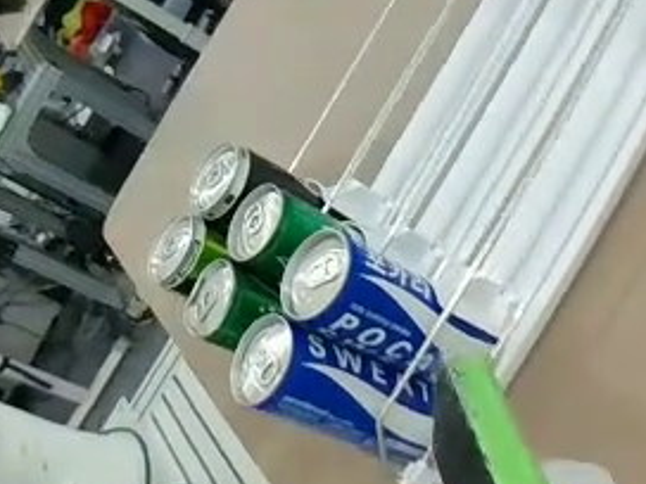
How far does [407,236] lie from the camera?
60.0cm

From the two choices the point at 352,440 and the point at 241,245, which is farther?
the point at 241,245

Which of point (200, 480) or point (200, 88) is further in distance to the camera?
point (200, 88)

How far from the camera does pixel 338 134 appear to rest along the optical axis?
764 mm

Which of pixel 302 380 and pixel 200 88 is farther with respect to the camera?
pixel 200 88

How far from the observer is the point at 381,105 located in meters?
0.73

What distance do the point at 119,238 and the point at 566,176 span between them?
65.4 cm

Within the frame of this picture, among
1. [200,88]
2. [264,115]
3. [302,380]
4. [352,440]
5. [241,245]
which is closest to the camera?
[302,380]

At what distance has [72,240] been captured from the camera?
3007 mm

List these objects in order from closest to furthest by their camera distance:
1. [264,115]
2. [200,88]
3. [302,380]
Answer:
[302,380]
[264,115]
[200,88]

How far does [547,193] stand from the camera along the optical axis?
0.54 metres

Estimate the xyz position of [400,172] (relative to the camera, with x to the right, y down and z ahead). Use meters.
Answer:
(0.059, -0.053, 0.658)

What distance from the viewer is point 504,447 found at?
117 millimetres

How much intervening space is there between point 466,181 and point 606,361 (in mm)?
184

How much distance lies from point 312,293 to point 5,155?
2175 mm

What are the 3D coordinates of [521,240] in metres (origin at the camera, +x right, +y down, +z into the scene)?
(0.125, 0.000, 0.534)

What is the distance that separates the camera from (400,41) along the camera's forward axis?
2.450 feet

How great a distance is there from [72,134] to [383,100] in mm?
2415

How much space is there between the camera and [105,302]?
2895 mm

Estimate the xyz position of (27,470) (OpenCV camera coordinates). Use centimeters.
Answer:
(-33.4, 26.9, 93.2)

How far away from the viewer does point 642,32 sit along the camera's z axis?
1.725ft

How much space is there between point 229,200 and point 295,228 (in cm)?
6.8

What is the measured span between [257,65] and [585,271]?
1.807 feet
